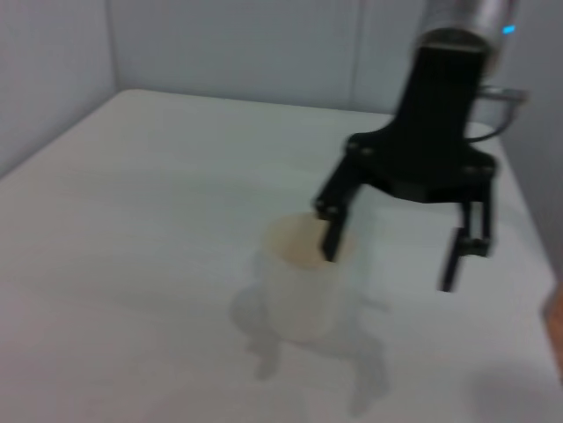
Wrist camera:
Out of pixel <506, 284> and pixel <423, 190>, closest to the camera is pixel <423, 190>.
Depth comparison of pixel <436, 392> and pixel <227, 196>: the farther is pixel <227, 196>.
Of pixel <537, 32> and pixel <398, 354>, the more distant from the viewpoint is pixel <537, 32>.
